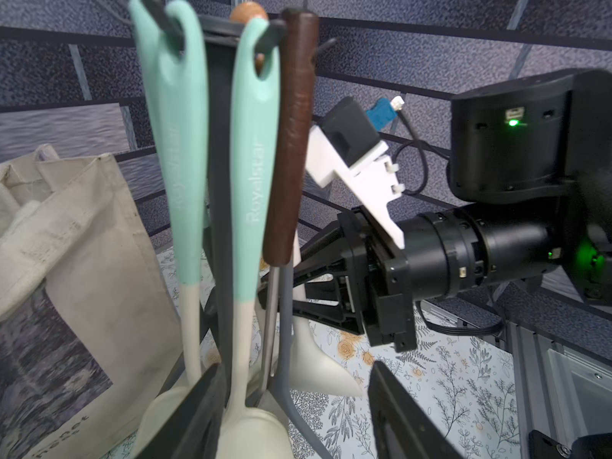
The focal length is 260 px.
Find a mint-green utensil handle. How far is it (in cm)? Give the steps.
Location: (254, 110)
Edges: (230, 158), (273, 160)
Apparent size = √((273 − 230)² + (160 − 158)²) = 43 px
Actual size ≈ 1.7 cm
Distance from the camera = focal length × actual size ÷ apparent size = 260 × 1.7 ÷ 43 = 10.3 cm
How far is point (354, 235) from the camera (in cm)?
18.1
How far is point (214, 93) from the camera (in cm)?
10.4
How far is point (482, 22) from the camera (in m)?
0.384
